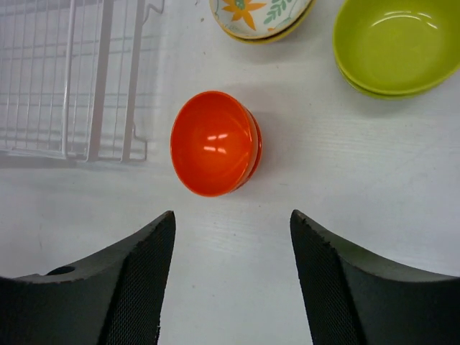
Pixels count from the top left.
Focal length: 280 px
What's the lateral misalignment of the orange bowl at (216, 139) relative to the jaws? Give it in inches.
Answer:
left 0.9 in
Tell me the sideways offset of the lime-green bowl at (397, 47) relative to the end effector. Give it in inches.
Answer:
right 6.6 in
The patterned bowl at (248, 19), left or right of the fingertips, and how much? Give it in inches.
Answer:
right 0.6 in
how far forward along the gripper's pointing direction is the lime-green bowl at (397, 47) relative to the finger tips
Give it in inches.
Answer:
8.1 in
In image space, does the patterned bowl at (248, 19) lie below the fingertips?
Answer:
no
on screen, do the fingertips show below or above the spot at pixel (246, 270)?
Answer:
above
